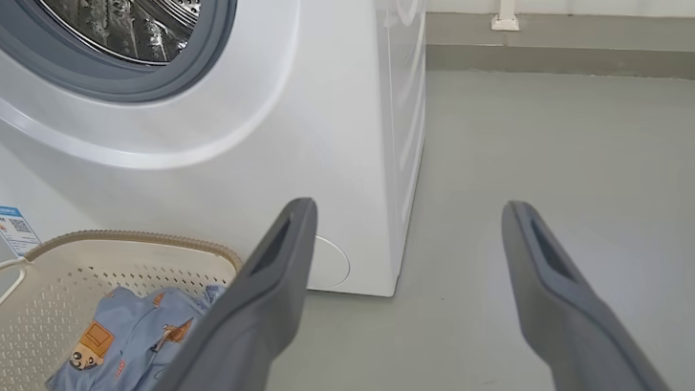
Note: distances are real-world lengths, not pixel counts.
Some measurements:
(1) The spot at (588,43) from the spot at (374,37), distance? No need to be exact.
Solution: about 881 millimeters
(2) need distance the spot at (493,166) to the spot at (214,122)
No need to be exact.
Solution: about 511 millimeters
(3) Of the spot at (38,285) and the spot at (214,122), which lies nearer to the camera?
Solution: the spot at (214,122)
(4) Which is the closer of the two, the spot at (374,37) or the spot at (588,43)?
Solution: the spot at (374,37)
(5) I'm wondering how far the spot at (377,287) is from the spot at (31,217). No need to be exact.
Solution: about 465 millimeters
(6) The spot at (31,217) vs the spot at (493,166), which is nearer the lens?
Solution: the spot at (31,217)
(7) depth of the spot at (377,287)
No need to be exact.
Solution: about 604 millimeters
